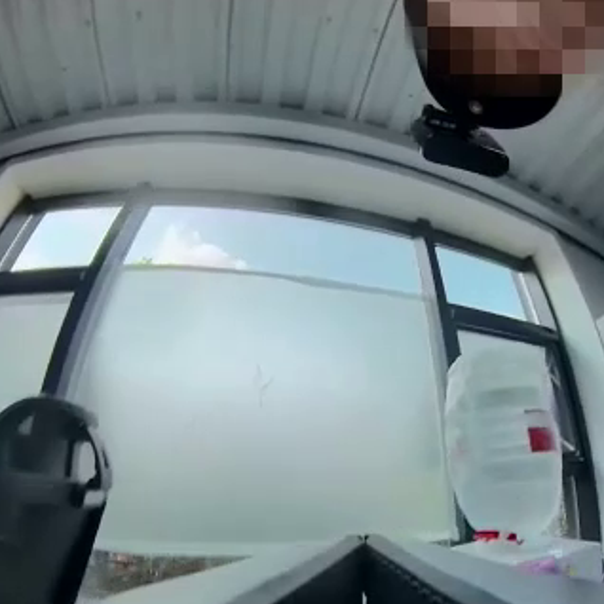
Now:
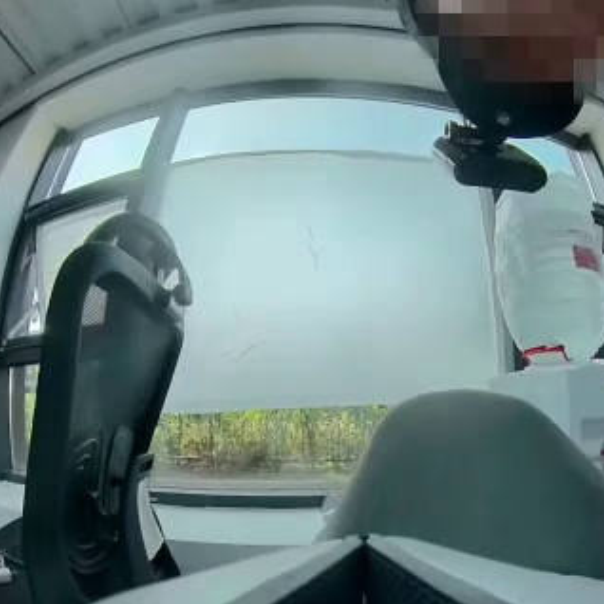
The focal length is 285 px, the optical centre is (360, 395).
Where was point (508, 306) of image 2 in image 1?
[458, 485]
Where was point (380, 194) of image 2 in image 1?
[333, 324]
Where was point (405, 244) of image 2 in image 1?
[355, 379]
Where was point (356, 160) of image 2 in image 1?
[311, 285]
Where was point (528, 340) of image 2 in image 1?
[481, 521]
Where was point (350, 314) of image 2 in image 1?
[294, 455]
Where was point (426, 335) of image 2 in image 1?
[373, 477]
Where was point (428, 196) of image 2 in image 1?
[381, 332]
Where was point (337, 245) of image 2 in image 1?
[285, 379]
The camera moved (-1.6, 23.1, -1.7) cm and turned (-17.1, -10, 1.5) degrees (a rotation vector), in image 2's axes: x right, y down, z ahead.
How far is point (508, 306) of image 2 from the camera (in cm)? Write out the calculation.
Match in image 1: (458, 485)
Lens distortion: too large to triangulate
Depth: about 63.4 cm
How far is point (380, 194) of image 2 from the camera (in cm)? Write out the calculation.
Match in image 1: (333, 324)
Lens distortion: too large to triangulate
Depth: about 112.8 cm
